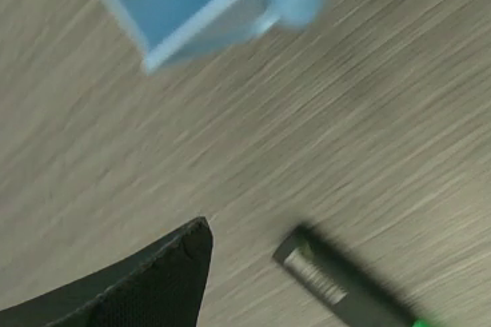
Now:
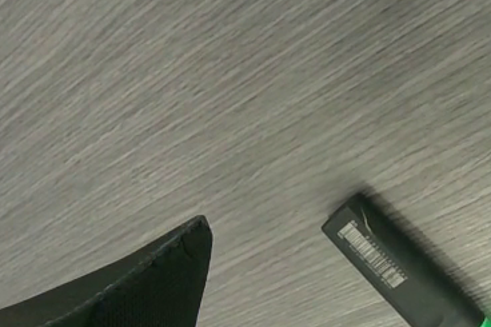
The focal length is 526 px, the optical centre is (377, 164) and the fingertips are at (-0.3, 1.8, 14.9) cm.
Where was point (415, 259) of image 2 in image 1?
[353, 277]
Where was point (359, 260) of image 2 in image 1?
[306, 282]
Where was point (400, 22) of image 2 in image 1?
[316, 81]
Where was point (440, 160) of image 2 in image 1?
[364, 192]
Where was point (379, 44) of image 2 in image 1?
[302, 100]
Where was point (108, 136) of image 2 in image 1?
[85, 195]
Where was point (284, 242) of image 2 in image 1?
[244, 272]
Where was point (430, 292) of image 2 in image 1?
[367, 304]
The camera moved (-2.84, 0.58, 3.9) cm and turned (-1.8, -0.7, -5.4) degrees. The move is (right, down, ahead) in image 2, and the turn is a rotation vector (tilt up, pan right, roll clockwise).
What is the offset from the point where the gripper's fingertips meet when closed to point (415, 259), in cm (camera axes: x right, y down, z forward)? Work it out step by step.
Same point in image 1: (353, 277)
Lens distortion: small
Without the rotation = (353, 277) rotated by (1.8, 0.7, 5.4) degrees = (350, 257)
Disparity in x = 350 - 415 = -65 px
Pixels from centre = 350 - 377 = -27 px
Depth = (focal length * move right - pixels from centre * move ahead) / disparity = (526 * (-2.84) - (-27) * 3.9) / (-65) = (-1493.84 - (-105.3)) / (-65) = -1388.54 / (-65) = 21.4 cm
Right of the camera = (x - centre x) * depth / focal length = (415 - 377) * 21.4 / 526 = 1.5 cm
Down from the camera = (y - centre y) * depth / focal length = (259 - 164) * 21.4 / 526 = 3.9 cm
Offset = (right, down, depth) - fingertips = (1.5, 3.9, 21.4) - (-0.3, 1.8, 14.9) = (1.8, 2.1, 6.5) cm
Between the fingers? no
